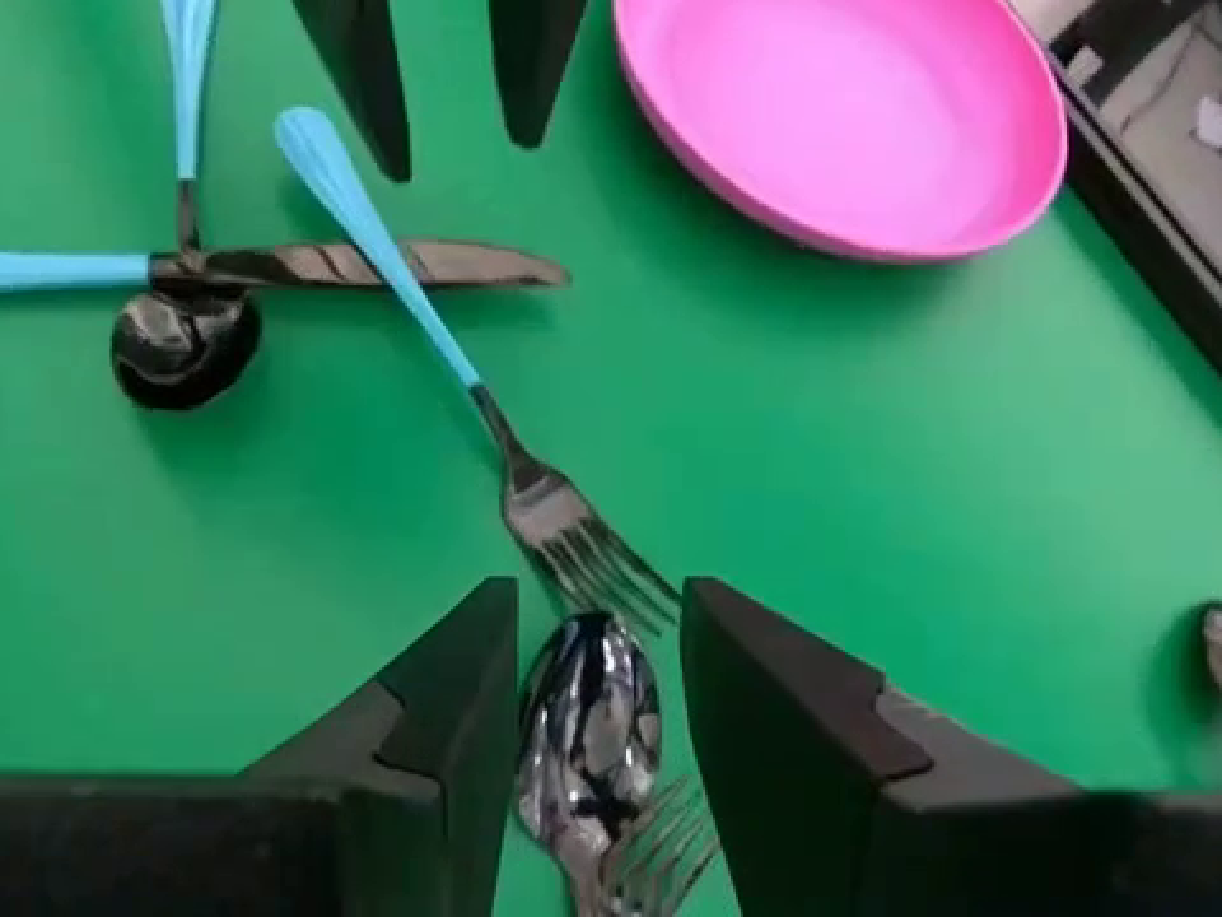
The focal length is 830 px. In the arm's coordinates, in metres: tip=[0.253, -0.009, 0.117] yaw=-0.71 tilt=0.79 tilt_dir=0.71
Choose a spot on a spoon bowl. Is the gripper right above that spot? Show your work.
Spoon bowl: pixel (586, 719)
Spot straight below the gripper: (492, 718)
Error right in the image ≈ 0.024 m
Error up in the image ≈ -0.002 m
Image right, in the arm's axes = (cos(yaw), sin(yaw)) = (cos(-0.71), sin(-0.71)) = (0.758, -0.652)
Image up, in the arm's axes = (-sin(yaw), cos(yaw)) = (0.652, 0.758)
Move = error right · image right + error up · image up = 0.024 · (0.758, -0.652) + (-0.002) · (0.652, 0.758) = (0.017, -0.017) m
New position = tip + move = (0.253, -0.009) + (0.017, -0.017) = (0.270, -0.026) m
Distance to move = √(0.017² + (-0.017)²) = 0.024 m
Lined up (within 0.02 m)? 0.024 ≥ 0.02, so no
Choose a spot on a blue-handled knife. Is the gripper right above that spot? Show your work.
Blue-handled knife: pixel (316, 268)
Spot straight below the gripper: (492, 718)
Error right in the image ≈ -0.059 m
Error up in the image ≈ 0.131 m
Image right, in the arm's axes = (cos(yaw), sin(yaw)) = (cos(-0.71), sin(-0.71)) = (0.758, -0.652)
Image up, in the arm's axes = (-sin(yaw), cos(yaw)) = (0.652, 0.758)
Move = error right · image right + error up · image up = -0.059 · (0.758, -0.652) + 0.131 · (0.652, 0.758) = (0.041, 0.138) m
New position = tip + move = (0.253, -0.009) + (0.041, 0.138) = (0.294, 0.129) m
Distance to move = √(0.041² + 0.138²) = 0.144 m
Lined up (within 0.02 m)? 0.144 ≥ 0.02, so no
